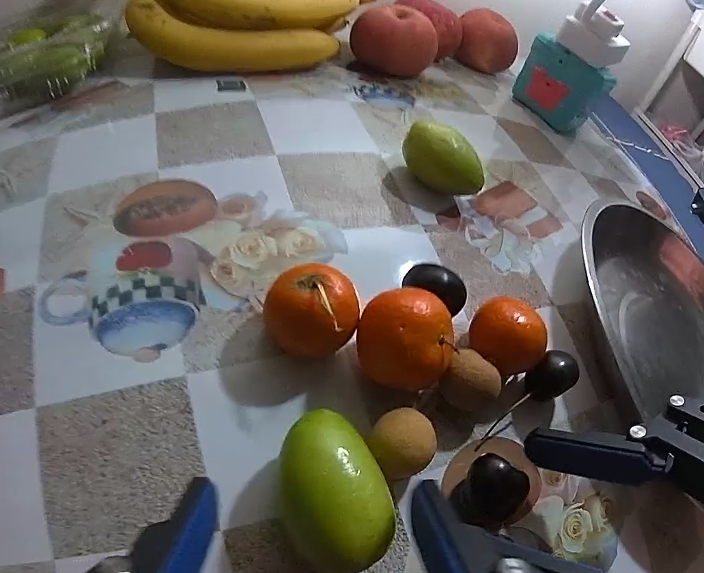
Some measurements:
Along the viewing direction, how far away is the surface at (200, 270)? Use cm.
18.2 cm.
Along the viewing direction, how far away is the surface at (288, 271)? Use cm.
16.0 cm.
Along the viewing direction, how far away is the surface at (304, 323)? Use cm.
14.9 cm.
